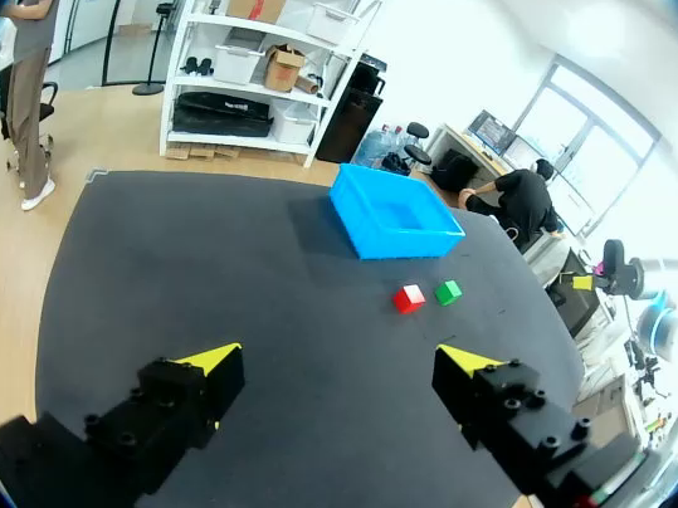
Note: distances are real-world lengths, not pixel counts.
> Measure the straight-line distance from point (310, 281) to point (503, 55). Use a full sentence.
The real-world distance between point (310, 281) and point (503, 55) is approximately 3.37 m.
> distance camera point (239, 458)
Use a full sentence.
The camera depth at point (239, 458) is 0.17 m.
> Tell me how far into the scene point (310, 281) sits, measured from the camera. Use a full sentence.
Point (310, 281) has a depth from the camera of 0.34 m.
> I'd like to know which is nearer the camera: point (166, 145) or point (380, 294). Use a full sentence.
The nearer to the camera, of point (166, 145) and point (380, 294), is point (380, 294).
